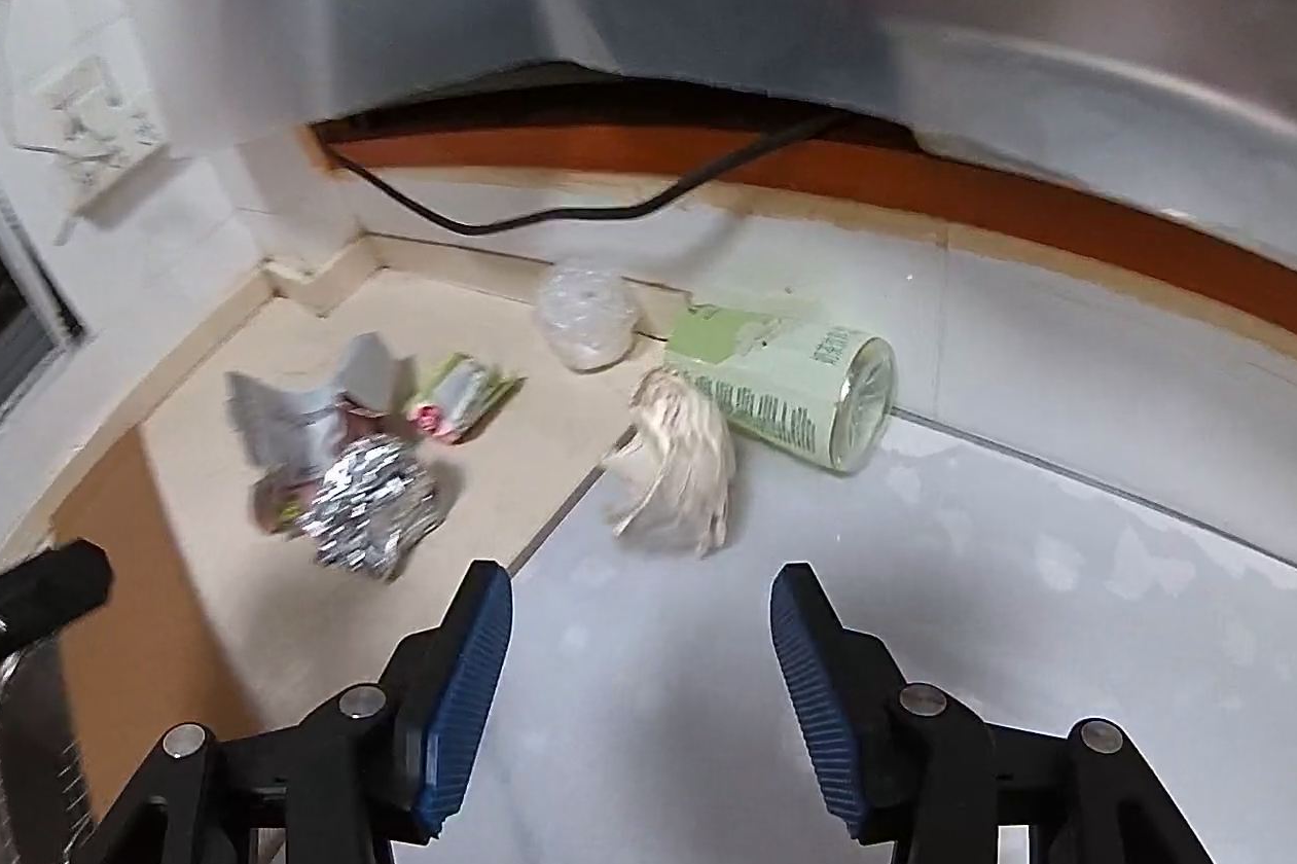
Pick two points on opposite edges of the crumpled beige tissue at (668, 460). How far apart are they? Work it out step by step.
True span ≈ 5.5 cm
Opposite edges: (609, 453), (735, 468)
Span in the image = √((735 − 609)² + (468 − 453)²) = 127 px
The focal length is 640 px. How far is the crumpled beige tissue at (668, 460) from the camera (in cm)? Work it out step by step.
Depth = focal length × true span ÷ span in the image = 640 × 5.5 ÷ 127 = 27.7 cm
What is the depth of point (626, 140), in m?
0.318
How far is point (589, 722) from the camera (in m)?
0.261
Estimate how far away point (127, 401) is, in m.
0.574
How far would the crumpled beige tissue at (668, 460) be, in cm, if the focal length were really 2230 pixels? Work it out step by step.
Depth = focal length × true span ÷ span in the image = 2230 × 5.5 ÷ 127 = 96.6 cm
